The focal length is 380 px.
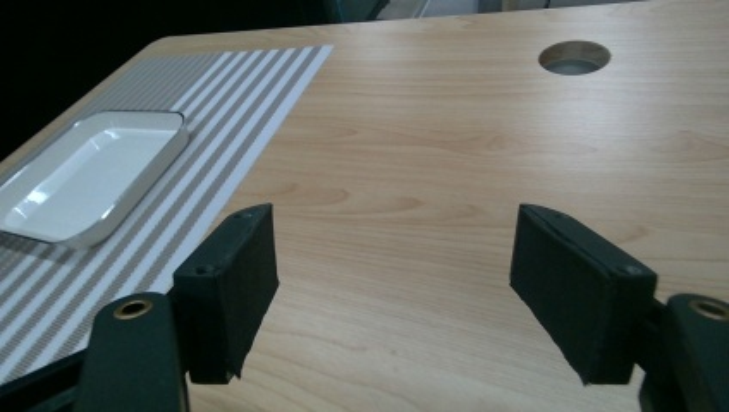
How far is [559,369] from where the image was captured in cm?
15.7

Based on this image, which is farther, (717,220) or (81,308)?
(81,308)

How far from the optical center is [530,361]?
0.16 m

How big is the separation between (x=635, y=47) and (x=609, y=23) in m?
0.04

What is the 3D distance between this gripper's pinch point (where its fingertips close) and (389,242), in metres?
0.11

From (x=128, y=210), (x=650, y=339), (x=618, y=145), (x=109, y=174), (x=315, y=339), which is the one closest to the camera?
(x=650, y=339)

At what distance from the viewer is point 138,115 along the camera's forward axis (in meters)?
0.38

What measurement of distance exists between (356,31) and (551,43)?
200mm

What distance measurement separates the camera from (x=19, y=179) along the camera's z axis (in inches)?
13.76

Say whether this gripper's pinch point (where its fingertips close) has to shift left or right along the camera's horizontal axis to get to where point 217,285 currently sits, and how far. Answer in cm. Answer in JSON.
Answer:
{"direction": "left", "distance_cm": 3.5}

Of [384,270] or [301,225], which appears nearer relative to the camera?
[384,270]

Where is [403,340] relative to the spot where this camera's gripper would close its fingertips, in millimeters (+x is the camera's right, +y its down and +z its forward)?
(10, 59, 69)

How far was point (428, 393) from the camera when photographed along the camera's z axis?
0.536 feet

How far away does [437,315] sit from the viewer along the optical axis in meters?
0.18

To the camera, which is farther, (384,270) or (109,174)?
(109,174)

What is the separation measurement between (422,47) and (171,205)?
0.26m

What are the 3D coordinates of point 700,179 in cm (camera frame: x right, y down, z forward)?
(18.0, -1.4, 19.9)

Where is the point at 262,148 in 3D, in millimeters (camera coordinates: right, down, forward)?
(-84, -47, 309)

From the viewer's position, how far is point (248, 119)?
0.34 meters

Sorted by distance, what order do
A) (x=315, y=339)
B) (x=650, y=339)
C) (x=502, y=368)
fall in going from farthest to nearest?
1. (x=315, y=339)
2. (x=502, y=368)
3. (x=650, y=339)

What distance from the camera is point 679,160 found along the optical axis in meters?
0.21

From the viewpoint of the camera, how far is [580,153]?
22.9 cm

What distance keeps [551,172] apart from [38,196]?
430 mm

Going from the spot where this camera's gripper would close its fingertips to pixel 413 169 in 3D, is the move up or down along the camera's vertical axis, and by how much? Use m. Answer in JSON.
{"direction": "up", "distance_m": 0.031}

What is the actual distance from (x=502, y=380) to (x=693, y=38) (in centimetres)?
29.0

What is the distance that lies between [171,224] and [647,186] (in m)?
0.31

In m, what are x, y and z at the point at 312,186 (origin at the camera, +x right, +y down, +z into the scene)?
(-0.037, -0.014, 0.266)
